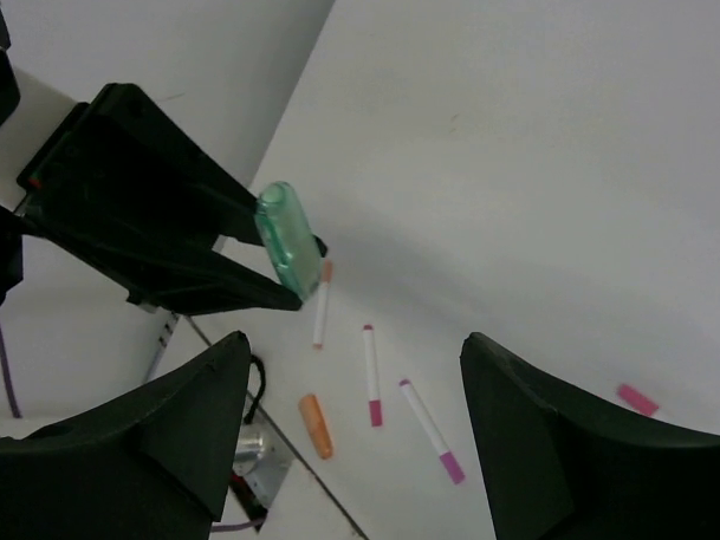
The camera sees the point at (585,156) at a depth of 18.0 inches.
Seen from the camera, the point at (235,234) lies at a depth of 9.8 inches.
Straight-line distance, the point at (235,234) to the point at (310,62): 24.9 inches.
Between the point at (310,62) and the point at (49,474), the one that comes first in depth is the point at (49,474).
